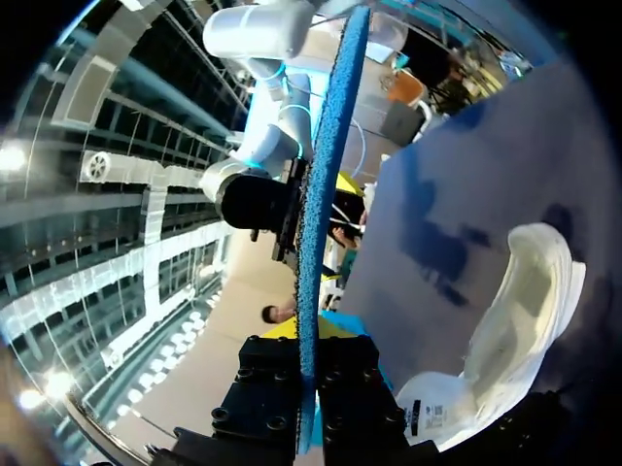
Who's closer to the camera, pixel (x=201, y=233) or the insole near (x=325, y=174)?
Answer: The insole near (x=325, y=174).
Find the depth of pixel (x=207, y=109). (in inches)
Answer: 182.6in.
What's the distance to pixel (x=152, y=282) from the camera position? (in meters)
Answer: 4.463m.
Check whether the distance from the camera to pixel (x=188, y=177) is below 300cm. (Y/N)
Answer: N.
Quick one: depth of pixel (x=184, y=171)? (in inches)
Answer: 191.1in.
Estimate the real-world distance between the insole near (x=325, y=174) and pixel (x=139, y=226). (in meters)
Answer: 6.292m.
